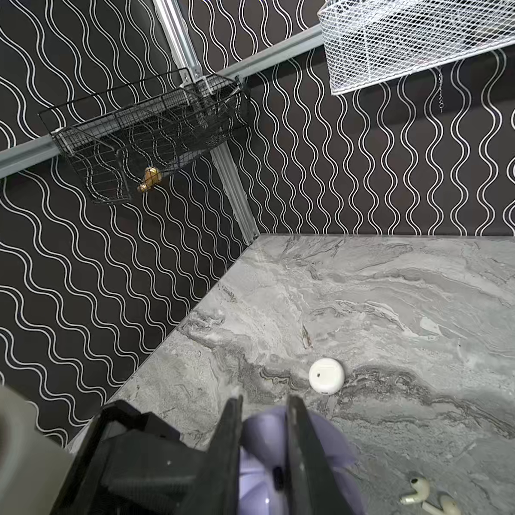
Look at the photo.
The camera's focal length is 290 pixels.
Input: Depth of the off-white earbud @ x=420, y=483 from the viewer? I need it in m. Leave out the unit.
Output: 0.279
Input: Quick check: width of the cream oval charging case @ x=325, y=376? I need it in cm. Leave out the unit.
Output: 4.9
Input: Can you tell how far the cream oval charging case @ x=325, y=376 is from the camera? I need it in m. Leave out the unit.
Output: 0.393
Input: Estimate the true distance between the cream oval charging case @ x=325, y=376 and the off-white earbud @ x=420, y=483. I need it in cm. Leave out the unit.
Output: 14.2
